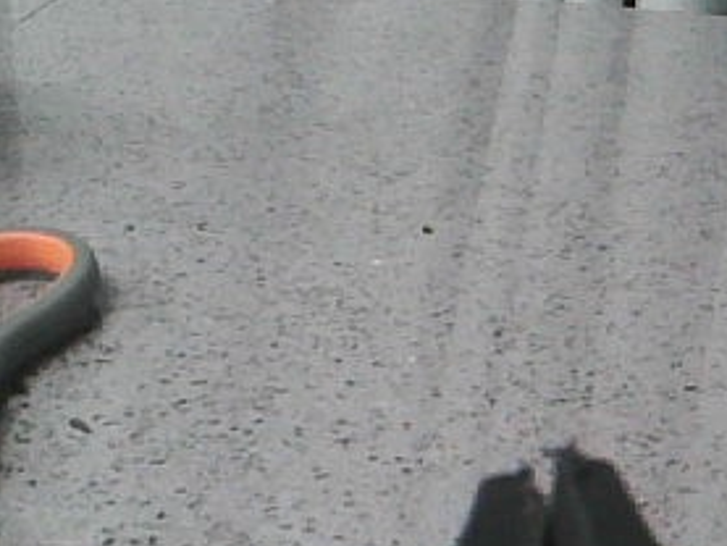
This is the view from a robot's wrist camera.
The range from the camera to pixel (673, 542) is 0.25 metres.
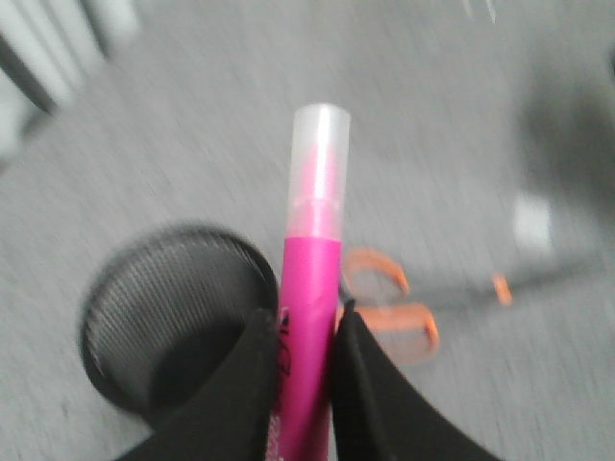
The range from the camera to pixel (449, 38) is 0.51 metres.
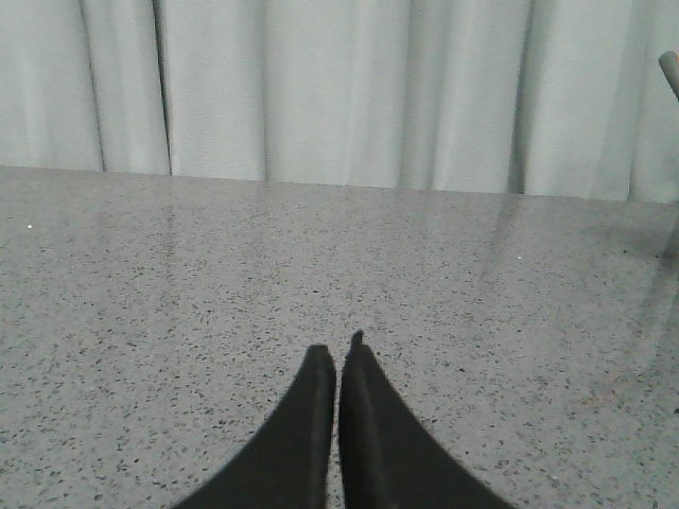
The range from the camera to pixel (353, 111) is 0.57 metres.
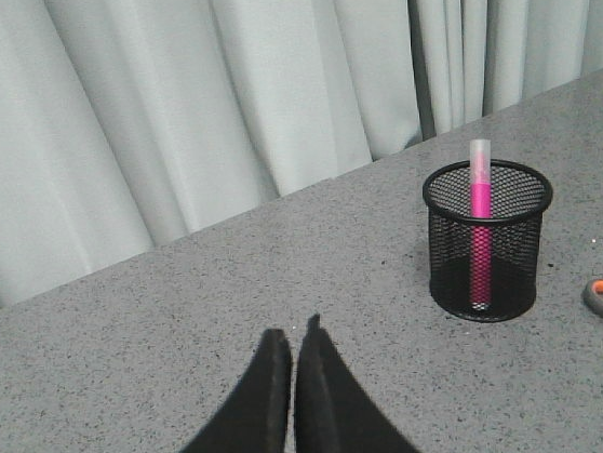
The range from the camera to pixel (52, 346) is 0.46 metres.
